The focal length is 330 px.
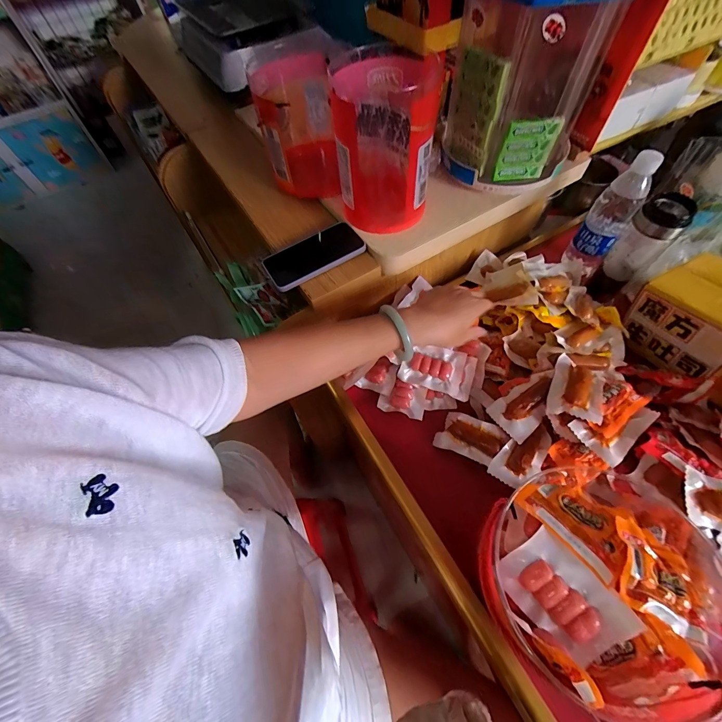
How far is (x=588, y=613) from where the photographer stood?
0.888ft

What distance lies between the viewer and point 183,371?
0.291 m

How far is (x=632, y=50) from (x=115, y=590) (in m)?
0.815

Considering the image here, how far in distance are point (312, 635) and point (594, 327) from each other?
563mm

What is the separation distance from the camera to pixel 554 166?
1.733ft

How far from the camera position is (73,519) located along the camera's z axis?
0.600 ft

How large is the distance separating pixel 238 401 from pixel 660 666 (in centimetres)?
42.0

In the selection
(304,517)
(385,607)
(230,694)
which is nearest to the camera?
(230,694)

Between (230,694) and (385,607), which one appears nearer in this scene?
(230,694)

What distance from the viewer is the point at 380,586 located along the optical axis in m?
1.005

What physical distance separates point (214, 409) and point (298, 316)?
0.696 feet

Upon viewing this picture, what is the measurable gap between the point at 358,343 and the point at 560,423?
0.279 meters

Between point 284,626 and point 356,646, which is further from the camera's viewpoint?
point 356,646

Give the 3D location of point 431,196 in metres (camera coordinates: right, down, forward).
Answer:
(0.123, -0.287, 0.568)

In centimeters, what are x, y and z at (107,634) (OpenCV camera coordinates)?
(-13.6, 14.7, 17.6)

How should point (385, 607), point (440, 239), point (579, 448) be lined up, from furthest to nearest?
point (385, 607) → point (440, 239) → point (579, 448)

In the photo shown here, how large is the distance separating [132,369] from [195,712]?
0.732 ft

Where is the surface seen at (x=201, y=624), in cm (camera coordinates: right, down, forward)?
(-10.3, 17.0, 21.0)

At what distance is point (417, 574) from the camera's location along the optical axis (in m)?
0.992

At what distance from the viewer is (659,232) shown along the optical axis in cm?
46.7

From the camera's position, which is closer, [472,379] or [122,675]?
[122,675]

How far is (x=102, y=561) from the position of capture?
0.185 m

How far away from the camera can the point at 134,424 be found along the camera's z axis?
239 millimetres
